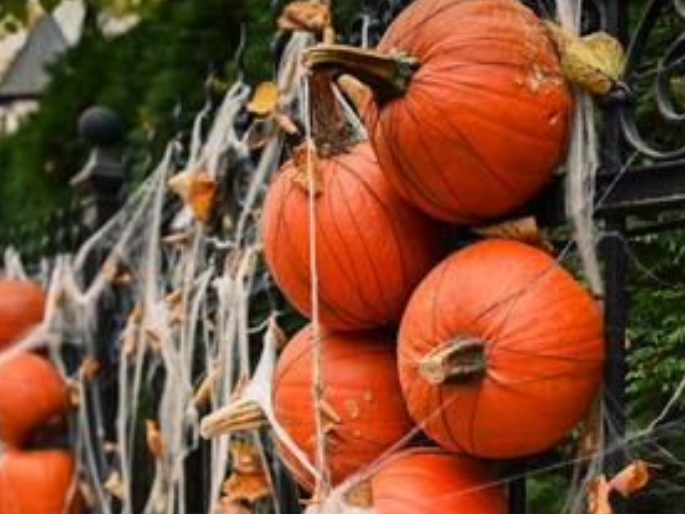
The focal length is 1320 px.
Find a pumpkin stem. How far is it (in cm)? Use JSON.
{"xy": [366, 68], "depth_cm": 129.2}
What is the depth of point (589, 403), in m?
1.35
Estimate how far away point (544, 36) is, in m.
1.32
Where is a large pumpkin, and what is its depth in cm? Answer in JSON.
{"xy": [462, 103], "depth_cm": 127.2}
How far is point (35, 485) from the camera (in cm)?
274.8
